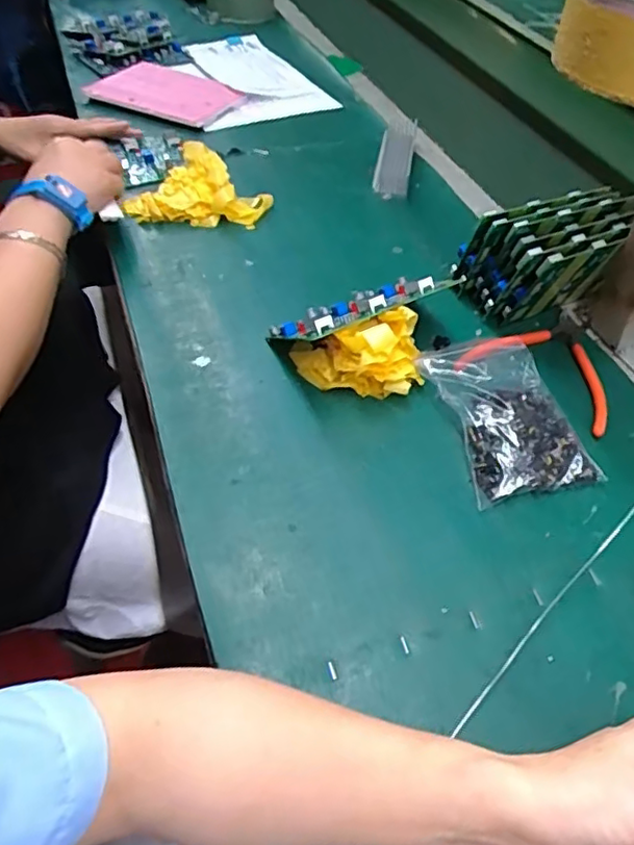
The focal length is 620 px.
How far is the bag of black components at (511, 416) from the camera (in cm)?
49.2
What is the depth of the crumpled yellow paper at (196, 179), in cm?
65.7
